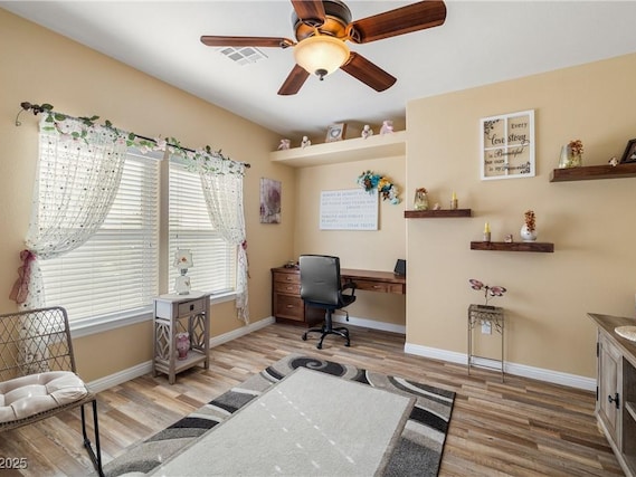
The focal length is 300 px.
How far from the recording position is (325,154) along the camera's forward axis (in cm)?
383

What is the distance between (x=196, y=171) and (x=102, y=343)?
175 centimetres

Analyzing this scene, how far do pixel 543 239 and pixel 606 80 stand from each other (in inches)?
51.8

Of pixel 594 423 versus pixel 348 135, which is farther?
pixel 348 135

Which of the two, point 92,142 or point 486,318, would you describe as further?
point 486,318

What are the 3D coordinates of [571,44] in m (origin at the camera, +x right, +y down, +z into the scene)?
(1.85, -1.41, 2.15)

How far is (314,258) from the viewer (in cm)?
325

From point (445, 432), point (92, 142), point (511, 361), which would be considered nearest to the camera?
point (445, 432)

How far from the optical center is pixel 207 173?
10.5 feet

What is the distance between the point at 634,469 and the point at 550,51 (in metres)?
2.68

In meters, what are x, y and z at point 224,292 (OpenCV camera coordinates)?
(-1.09, 0.63, 3.50)

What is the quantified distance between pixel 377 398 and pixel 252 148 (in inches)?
122

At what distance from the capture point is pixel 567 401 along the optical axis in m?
2.24

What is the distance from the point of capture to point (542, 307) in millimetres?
2549

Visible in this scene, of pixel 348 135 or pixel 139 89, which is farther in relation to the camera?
pixel 348 135

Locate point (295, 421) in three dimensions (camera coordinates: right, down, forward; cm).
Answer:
(-14, 120, 197)

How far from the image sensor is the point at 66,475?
156 centimetres

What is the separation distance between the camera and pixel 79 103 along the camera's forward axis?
2261 millimetres

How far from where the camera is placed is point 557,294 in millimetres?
2495

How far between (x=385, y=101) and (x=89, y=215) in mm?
2870

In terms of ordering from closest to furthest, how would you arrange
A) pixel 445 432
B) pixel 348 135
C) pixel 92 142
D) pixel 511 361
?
pixel 445 432
pixel 92 142
pixel 511 361
pixel 348 135

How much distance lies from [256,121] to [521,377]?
3920 millimetres

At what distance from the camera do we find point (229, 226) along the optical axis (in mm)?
3462
